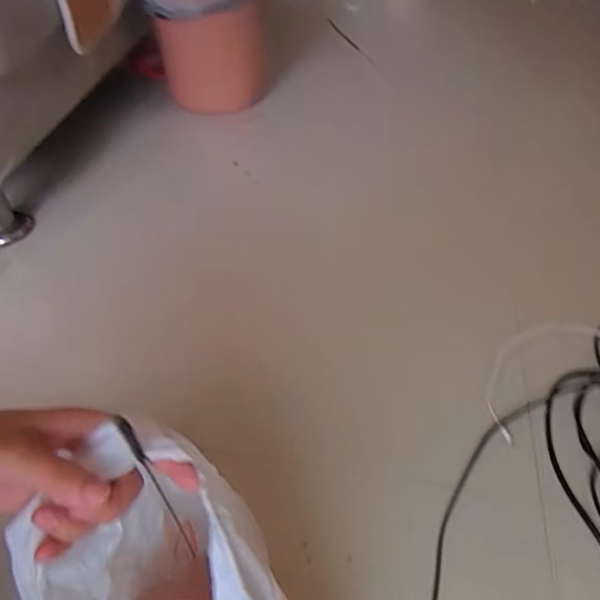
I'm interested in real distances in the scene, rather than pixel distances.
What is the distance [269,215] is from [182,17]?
446 mm

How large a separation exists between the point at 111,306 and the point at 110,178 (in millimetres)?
301

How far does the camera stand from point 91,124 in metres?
1.22

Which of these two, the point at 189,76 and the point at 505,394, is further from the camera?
the point at 189,76

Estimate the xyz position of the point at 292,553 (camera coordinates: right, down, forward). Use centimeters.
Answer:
(-0.8, 27.5, 62.0)

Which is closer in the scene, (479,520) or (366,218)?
(479,520)

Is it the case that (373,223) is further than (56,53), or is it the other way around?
(373,223)

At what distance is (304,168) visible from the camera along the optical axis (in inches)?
48.51

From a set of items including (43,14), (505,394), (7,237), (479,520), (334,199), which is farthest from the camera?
(334,199)

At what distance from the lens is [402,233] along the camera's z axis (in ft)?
4.15

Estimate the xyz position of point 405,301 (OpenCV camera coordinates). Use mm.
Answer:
(235, 3, 1246)

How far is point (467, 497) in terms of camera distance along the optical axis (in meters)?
0.66

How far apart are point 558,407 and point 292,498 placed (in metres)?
0.36

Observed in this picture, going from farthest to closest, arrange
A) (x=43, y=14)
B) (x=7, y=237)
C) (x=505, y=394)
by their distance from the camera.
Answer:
(x=7, y=237) → (x=43, y=14) → (x=505, y=394)

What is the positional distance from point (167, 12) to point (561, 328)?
3.181ft

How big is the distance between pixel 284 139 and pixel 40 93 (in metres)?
0.53

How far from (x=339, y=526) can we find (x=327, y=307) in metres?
0.62

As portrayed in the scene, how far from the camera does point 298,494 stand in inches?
26.13

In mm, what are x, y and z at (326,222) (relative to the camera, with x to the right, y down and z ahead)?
(60, -175, 1246)

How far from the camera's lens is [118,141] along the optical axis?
1.22 meters

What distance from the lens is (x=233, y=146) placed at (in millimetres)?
1278

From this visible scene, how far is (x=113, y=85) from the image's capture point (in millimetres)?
1314

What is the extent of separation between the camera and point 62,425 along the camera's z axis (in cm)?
30.7
